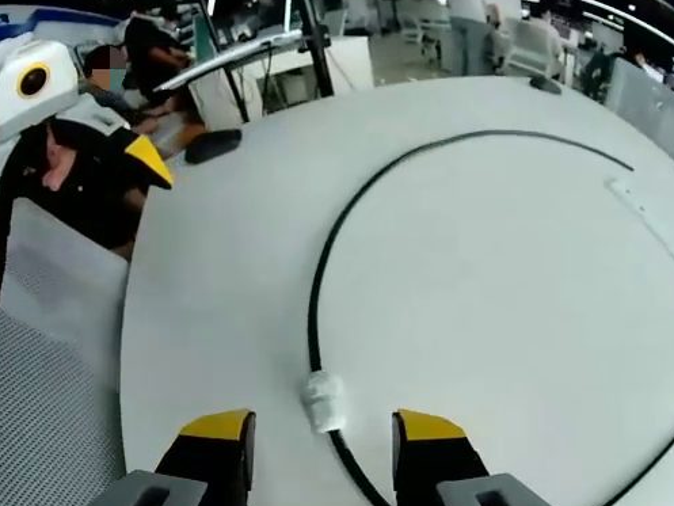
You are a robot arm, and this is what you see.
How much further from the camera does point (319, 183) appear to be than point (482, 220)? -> 6.7 cm
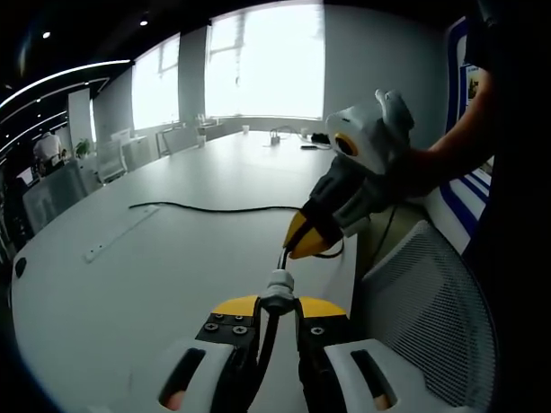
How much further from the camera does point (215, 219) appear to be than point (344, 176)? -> 27.6 cm
